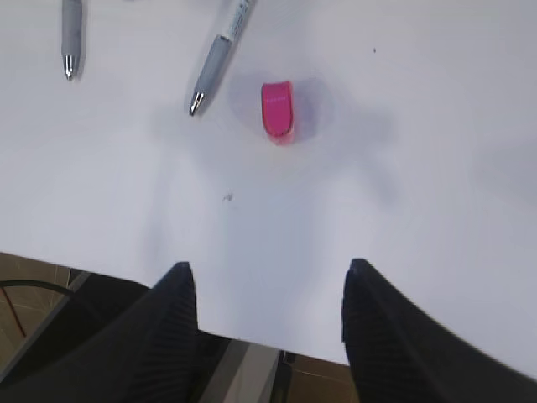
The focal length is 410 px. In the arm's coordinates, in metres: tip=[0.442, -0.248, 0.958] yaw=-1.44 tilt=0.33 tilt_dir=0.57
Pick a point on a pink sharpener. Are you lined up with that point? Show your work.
Pink sharpener: at (277, 96)
Spot straight below the gripper: (295, 190)
Offset right in the image ≈ -0.010 m
Offset up in the image ≈ 0.062 m
Image right, in the arm's axes = (cos(yaw), sin(yaw)) = (cos(-1.44), sin(-1.44)) = (0.130, -0.991)
Image up, in the arm's axes = (-sin(yaw), cos(yaw)) = (0.991, 0.130)
Move = offset right × image right + offset up × image up = -0.010 × (0.130, -0.991) + 0.062 × (0.991, 0.130) = (0.060, 0.018) m
Goal = tip + move = (0.442, -0.248) + (0.060, 0.018) = (0.502, -0.230) m
Length of the move = √(0.060² + 0.018²) = 0.063 m
Lined up (within 0.02 m)? 0.063 ≥ 0.02, so no
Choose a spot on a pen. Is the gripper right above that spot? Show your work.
Pen: at (222, 44)
Spot straight below the gripper: (295, 190)
Offset right in the image ≈ -0.050 m
Offset up in the image ≈ 0.098 m
Image right, in the arm's axes = (cos(yaw), sin(yaw)) = (cos(-1.44), sin(-1.44)) = (0.130, -0.991)
Image up, in the arm's axes = (-sin(yaw), cos(yaw)) = (0.991, 0.130)
Move = offset right × image right + offset up × image up = -0.050 × (0.130, -0.991) + 0.098 × (0.991, 0.130) = (0.091, 0.062) m
Goal = tip + move = (0.442, -0.248) + (0.091, 0.062) = (0.533, -0.186) m
Length of the move = √(0.091² + 0.062²) = 0.110 m
Lined up (within 0.02 m)? 0.110 ≥ 0.02, so no
